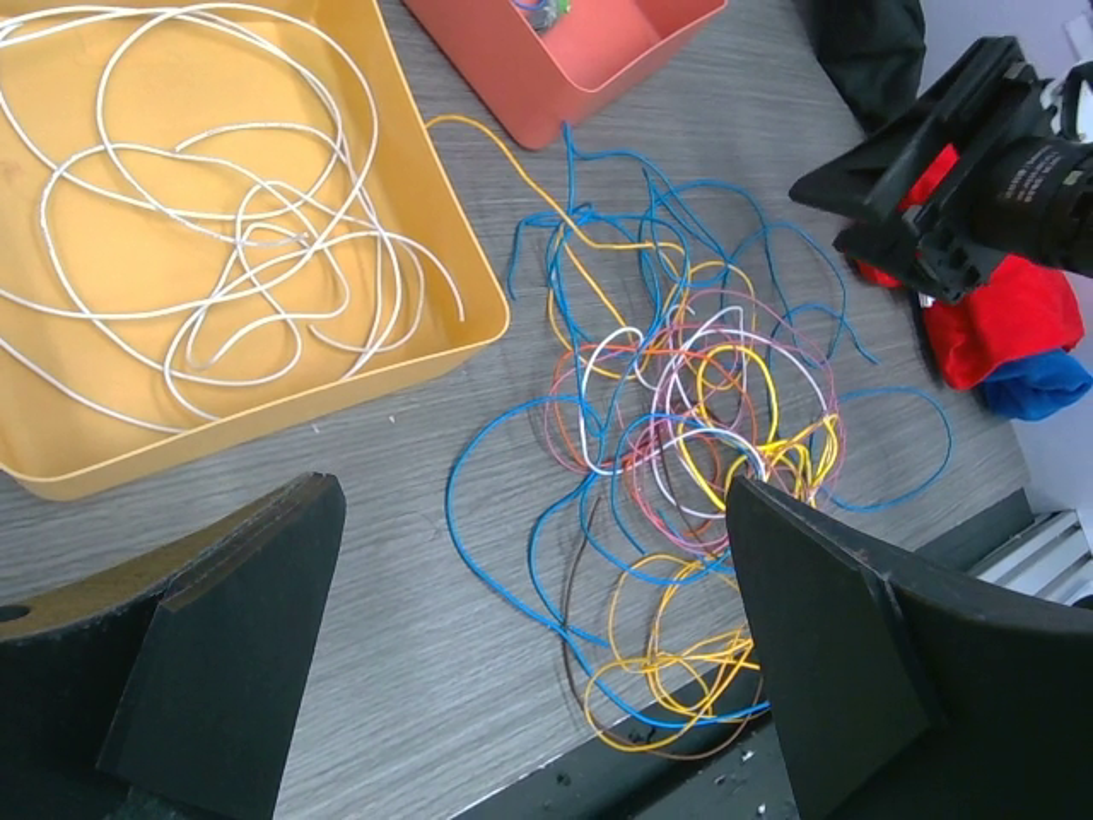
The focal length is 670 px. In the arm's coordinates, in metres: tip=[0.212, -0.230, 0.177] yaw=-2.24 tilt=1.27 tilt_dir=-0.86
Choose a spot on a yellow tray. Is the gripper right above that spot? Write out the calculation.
Yellow tray: at (130, 260)
Going straight down, the gripper lands at: (335, 566)
Error right in the picture ≈ -0.094 m
Error up in the picture ≈ 0.113 m
Picture right, in the arm's axes = (cos(yaw), sin(yaw)) = (cos(-2.24), sin(-2.24)) = (-0.620, -0.784)
Picture up, in the arm's axes = (-sin(yaw), cos(yaw)) = (0.784, -0.620)
Move = error right × picture right + error up × picture up = -0.094 × (-0.620, -0.784) + 0.113 × (0.784, -0.620) = (0.147, 0.004) m
New position = tip + move = (0.212, -0.230) + (0.147, 0.004) = (0.359, -0.226) m
Distance to move = √(0.147² + 0.004²) = 0.147 m
Lined up (within 0.02 m)? 0.147 ≥ 0.02, so no
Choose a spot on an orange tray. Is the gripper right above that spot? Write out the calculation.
Orange tray: at (555, 77)
Going straight down, the gripper lands at: (335, 566)
Error right in the picture ≈ 0.070 m
Error up in the picture ≈ 0.240 m
Picture right, in the arm's axes = (cos(yaw), sin(yaw)) = (cos(-2.24), sin(-2.24)) = (-0.620, -0.784)
Picture up, in the arm's axes = (-sin(yaw), cos(yaw)) = (0.784, -0.620)
Move = error right × picture right + error up × picture up = 0.070 × (-0.620, -0.784) + 0.240 × (0.784, -0.620) = (0.145, -0.204) m
New position = tip + move = (0.212, -0.230) + (0.145, -0.204) = (0.357, -0.434) m
Distance to move = √(0.145² + (-0.204)²) = 0.250 m
Lined up (within 0.02 m)? 0.250 ≥ 0.02, so no
